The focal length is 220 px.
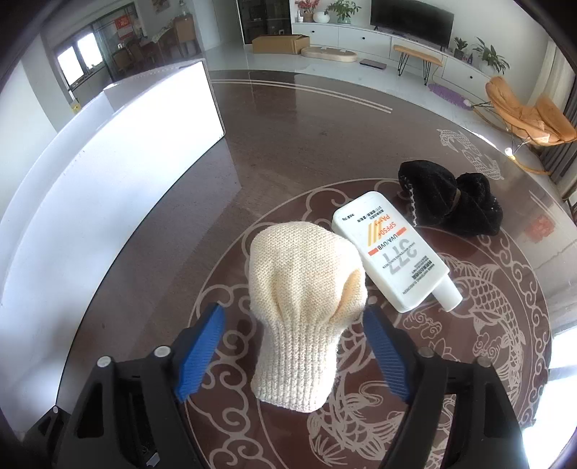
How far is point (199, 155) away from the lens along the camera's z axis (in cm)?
21.1

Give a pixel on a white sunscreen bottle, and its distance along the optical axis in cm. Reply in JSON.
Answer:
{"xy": [391, 253], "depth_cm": 13.5}

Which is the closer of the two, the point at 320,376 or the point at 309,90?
the point at 320,376

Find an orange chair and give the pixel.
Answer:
(530,115)

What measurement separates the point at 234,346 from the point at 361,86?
15.64 inches

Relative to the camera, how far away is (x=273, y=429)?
10.4cm

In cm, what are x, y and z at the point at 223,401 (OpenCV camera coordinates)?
(-4.5, 9.9, 11.3)

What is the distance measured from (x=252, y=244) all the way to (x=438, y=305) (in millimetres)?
135

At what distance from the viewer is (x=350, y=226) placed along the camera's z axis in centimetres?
14.4

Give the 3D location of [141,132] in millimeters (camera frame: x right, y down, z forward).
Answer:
(-126, -97, 136)

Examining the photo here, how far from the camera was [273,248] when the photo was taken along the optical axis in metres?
0.104

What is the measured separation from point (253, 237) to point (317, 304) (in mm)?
85

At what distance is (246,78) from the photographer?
0.323 m

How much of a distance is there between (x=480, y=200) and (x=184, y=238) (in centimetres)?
25.0

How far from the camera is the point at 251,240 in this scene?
6.47 inches

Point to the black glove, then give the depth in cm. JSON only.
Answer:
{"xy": [450, 204], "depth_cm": 13.8}

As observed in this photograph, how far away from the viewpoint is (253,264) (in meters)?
0.106

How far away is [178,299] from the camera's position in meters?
0.146

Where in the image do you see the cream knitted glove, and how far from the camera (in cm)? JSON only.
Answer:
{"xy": [306, 299], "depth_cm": 9.9}

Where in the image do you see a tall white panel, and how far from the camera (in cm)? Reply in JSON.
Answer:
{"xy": [119, 173], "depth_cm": 13.6}

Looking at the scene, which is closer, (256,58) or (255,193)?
(255,193)
